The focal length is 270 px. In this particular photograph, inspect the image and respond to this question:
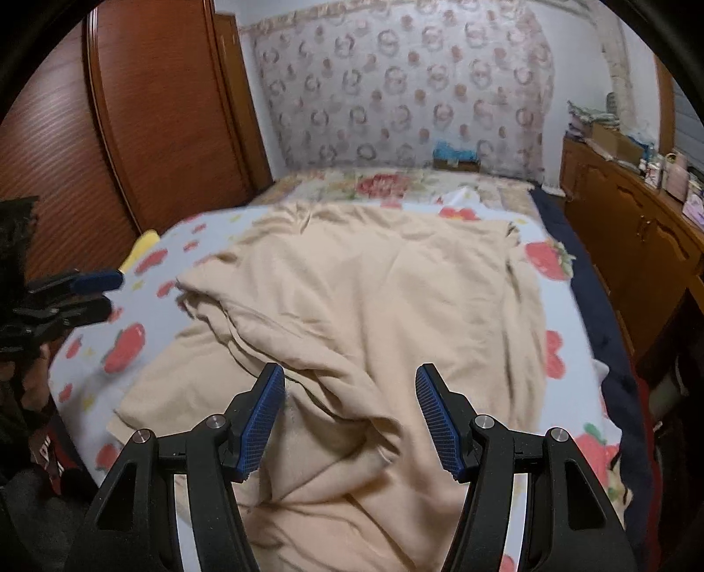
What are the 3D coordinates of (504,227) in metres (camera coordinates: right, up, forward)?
(0.174, 0.083, 0.271)

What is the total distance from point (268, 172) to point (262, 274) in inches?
86.72

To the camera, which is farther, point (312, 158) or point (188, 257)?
point (312, 158)

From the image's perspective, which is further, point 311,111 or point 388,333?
point 311,111

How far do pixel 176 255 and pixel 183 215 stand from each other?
0.744 m

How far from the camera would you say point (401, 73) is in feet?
4.463

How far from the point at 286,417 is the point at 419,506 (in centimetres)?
8.1

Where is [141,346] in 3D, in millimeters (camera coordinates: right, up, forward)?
(-239, -53, 238)

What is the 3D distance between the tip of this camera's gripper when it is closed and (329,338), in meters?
0.054

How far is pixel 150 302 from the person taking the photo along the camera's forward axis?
300mm

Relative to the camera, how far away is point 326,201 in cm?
110.6

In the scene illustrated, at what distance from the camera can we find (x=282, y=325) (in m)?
0.181

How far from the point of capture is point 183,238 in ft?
1.394

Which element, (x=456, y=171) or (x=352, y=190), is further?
(x=456, y=171)

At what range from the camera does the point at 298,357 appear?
14.1 centimetres

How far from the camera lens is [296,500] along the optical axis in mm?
110

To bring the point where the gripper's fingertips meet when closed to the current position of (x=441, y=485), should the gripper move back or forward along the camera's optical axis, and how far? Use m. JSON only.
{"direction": "back", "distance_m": 0.022}

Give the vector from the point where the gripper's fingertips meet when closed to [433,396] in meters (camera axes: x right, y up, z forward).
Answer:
(0.028, 0.001, -0.036)

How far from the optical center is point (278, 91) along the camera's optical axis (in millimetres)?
1621

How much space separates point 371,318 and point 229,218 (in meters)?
0.382

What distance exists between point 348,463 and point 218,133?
139.7 cm

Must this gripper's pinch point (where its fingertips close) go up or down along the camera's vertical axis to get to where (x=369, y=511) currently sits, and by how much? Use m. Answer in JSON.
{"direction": "down", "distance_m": 0.070}

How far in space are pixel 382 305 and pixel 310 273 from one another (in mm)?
65

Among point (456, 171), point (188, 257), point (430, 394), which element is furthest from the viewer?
point (456, 171)

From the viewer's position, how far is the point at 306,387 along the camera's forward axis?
0.129 metres

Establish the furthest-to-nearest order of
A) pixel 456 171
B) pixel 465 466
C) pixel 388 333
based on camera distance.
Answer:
1. pixel 456 171
2. pixel 388 333
3. pixel 465 466

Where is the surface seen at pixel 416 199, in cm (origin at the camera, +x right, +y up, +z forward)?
(25.6, 40.1, 102.4)
